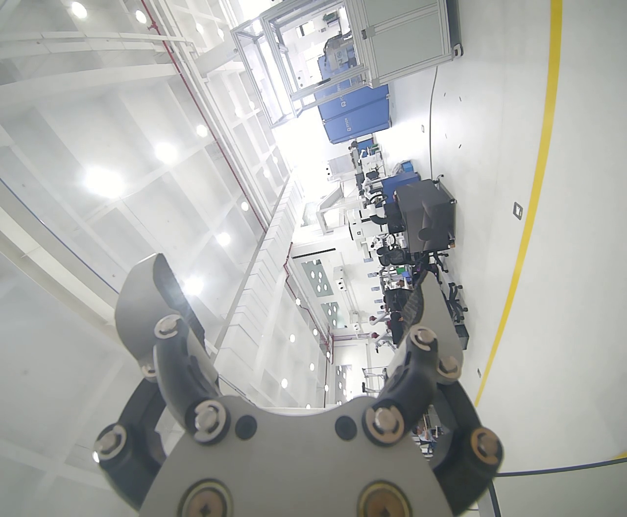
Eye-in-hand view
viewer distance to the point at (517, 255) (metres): 1.62
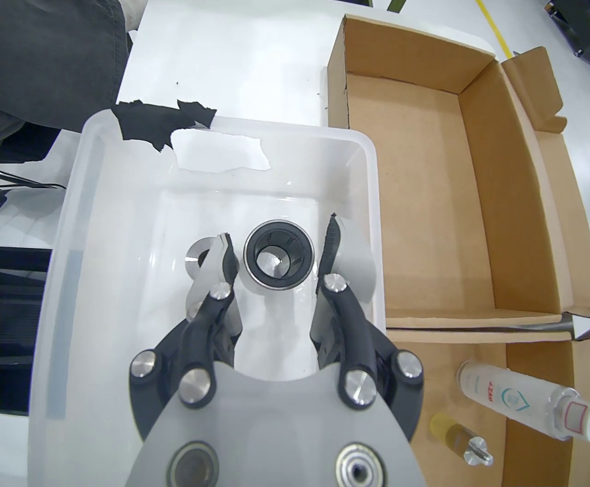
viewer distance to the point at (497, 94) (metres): 0.25
